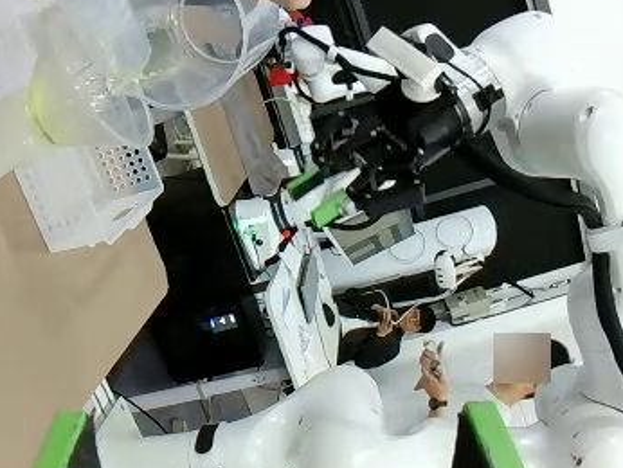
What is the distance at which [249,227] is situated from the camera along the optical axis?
6.328ft

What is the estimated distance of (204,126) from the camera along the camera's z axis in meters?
1.867

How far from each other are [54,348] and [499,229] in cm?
465.9

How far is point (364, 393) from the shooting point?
81.6 cm

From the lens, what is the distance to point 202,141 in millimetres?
1807

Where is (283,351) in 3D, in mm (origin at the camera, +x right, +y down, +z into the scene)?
(-81, 348, 1899)

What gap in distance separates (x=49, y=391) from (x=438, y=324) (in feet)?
14.507

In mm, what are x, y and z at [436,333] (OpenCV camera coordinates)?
(929, 736, 4721)

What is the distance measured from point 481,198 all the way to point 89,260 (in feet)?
14.581

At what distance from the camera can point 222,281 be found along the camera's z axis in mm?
2499

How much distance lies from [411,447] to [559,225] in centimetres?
457.7

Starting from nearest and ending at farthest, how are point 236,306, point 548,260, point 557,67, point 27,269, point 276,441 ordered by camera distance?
point 27,269, point 557,67, point 276,441, point 236,306, point 548,260

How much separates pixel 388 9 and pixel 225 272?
295.4cm

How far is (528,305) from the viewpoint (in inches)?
185.19

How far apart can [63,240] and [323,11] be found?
169.09 inches

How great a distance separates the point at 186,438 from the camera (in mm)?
816

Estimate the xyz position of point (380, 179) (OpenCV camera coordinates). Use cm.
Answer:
(6.6, -5.2, 61.1)

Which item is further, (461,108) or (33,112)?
(461,108)

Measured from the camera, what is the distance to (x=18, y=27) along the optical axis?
1.874ft

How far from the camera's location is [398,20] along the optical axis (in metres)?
4.616

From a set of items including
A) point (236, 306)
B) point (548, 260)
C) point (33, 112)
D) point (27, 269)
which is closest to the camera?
point (33, 112)

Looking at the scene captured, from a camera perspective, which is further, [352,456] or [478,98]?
[352,456]
